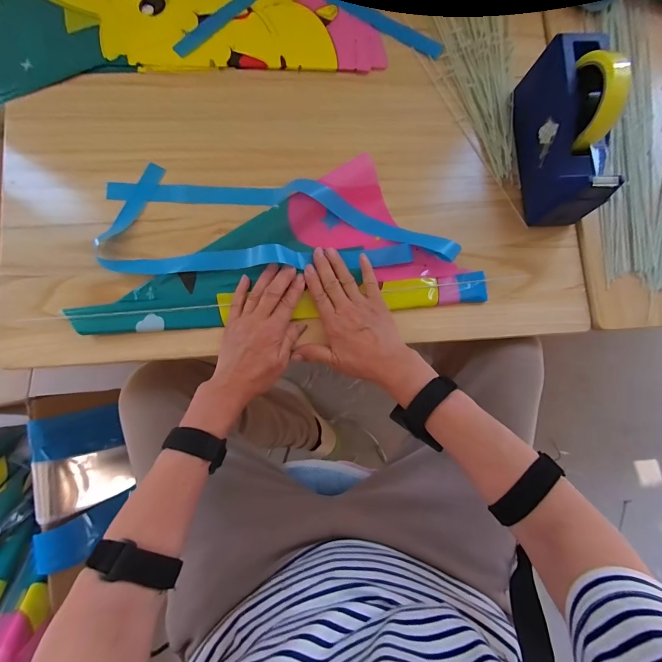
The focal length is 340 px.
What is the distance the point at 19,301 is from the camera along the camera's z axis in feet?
1.401

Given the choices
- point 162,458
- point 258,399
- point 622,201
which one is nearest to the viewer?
point 162,458

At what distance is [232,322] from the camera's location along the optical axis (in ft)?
1.378

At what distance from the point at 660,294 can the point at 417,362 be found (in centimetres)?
38.2

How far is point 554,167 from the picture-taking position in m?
0.423

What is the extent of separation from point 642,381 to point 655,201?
776mm

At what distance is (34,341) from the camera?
0.411 m

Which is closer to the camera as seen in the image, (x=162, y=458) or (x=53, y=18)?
(x=162, y=458)

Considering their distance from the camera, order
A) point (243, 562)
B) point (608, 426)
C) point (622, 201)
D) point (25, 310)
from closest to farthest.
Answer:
point (243, 562), point (25, 310), point (622, 201), point (608, 426)

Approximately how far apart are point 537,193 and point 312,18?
405mm

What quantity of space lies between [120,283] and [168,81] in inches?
11.41

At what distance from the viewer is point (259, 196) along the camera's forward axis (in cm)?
46.7

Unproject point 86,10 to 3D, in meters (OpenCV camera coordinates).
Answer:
(-0.339, -0.445, 0.470)

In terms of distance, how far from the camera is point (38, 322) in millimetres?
409

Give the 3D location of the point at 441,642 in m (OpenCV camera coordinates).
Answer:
(0.074, 0.209, 0.227)

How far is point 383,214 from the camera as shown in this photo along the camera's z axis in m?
0.462

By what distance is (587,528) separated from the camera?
26.0 centimetres

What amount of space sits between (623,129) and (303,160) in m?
0.464

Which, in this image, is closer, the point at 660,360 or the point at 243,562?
the point at 243,562

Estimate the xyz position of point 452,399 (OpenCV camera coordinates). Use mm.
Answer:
(119, 66, 331)

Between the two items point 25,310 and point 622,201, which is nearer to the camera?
point 25,310

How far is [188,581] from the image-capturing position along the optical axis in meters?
0.371

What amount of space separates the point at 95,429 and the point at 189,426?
40.9 centimetres
